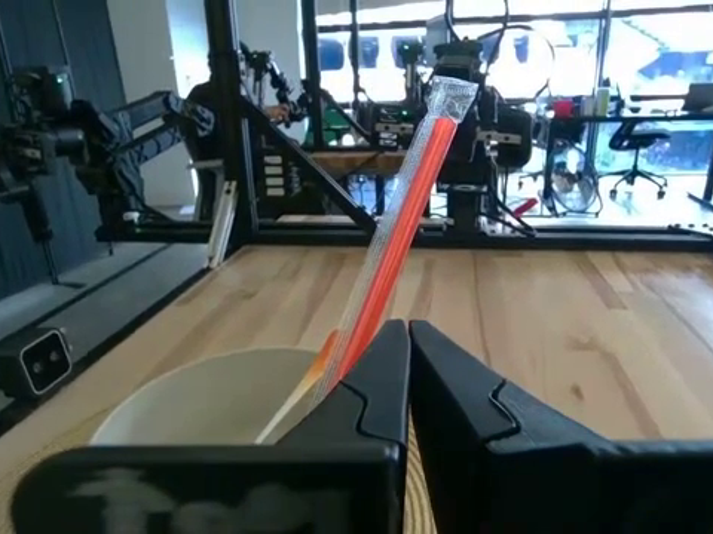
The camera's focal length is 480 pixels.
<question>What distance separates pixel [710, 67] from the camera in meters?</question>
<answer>3.87</answer>
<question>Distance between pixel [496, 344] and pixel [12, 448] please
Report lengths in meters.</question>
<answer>0.41</answer>
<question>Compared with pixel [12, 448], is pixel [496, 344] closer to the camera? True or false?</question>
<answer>False</answer>
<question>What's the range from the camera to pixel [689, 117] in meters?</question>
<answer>3.77</answer>
